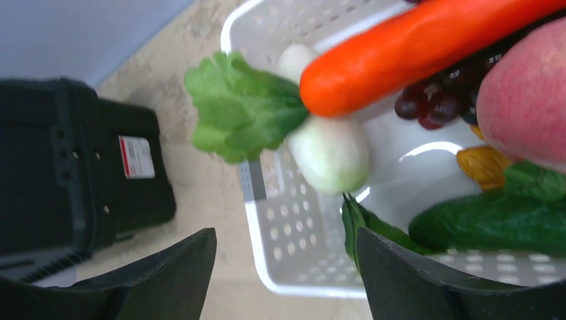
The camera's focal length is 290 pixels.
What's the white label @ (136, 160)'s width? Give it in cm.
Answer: 3.8 centimetres.
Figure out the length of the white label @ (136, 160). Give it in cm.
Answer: 5.6 centimetres.
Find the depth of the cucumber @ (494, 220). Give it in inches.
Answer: 5.9 inches.
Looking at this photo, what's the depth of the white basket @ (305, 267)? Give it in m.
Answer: 0.222 metres.
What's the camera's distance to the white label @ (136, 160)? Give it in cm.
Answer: 37.9 centimetres.
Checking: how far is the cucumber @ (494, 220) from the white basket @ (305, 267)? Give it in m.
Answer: 0.129 metres.
